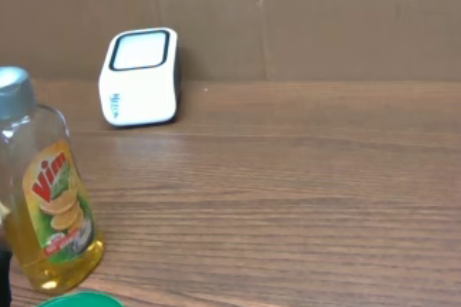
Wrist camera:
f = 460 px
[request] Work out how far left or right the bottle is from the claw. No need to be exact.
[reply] left by 142 millimetres
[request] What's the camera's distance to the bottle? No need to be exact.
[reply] 305 millimetres
